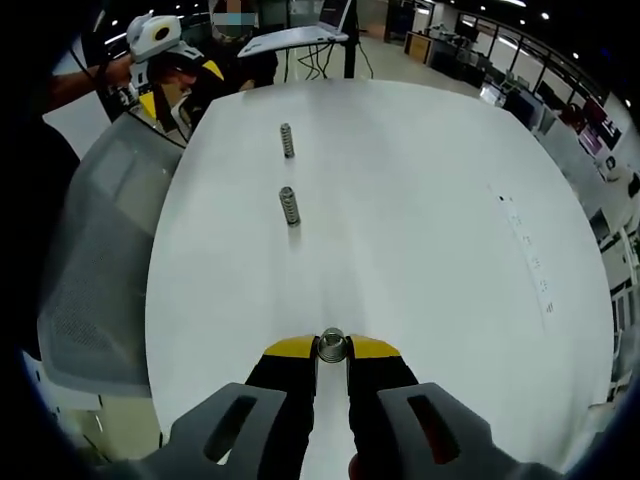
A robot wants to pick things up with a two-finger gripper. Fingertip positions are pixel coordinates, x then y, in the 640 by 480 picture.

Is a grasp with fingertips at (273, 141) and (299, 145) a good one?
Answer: Yes

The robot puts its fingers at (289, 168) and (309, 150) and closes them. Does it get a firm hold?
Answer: No

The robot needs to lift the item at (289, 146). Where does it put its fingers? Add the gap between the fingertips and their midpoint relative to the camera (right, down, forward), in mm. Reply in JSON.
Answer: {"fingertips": [[282, 151], [293, 134]], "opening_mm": 46, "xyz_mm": [-58, -149, 280]}

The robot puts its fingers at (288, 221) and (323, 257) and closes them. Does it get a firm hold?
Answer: No

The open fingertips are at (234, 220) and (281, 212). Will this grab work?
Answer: No

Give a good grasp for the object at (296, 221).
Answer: [[284, 231], [296, 189]]

